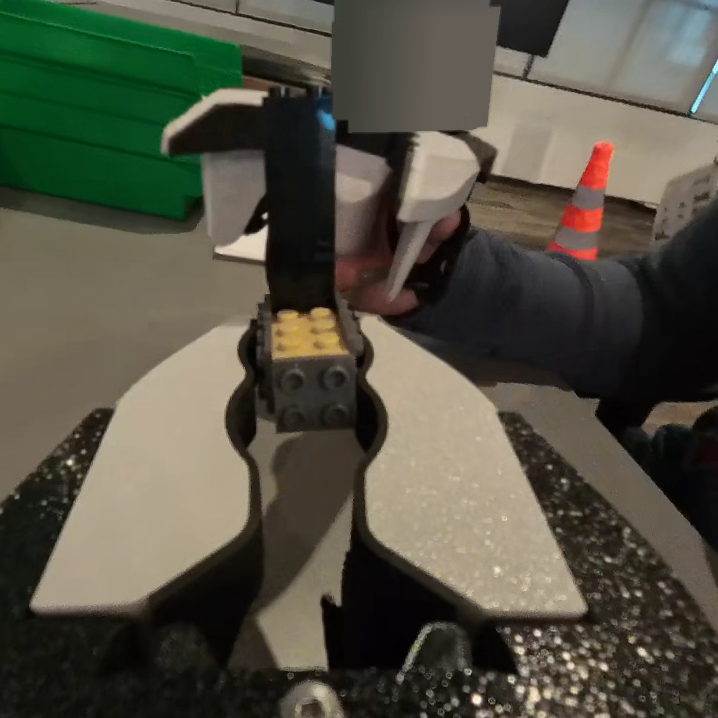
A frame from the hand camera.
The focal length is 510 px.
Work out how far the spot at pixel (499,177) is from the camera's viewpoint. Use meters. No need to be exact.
Approximately 4.09 meters

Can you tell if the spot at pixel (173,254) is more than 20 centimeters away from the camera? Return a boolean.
True

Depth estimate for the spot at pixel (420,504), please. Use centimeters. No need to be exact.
Approximately 8 centimeters

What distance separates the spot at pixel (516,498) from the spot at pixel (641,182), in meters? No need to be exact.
Approximately 5.02 meters

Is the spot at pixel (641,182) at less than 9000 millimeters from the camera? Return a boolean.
True

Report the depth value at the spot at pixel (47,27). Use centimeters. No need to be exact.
Approximately 33 centimeters

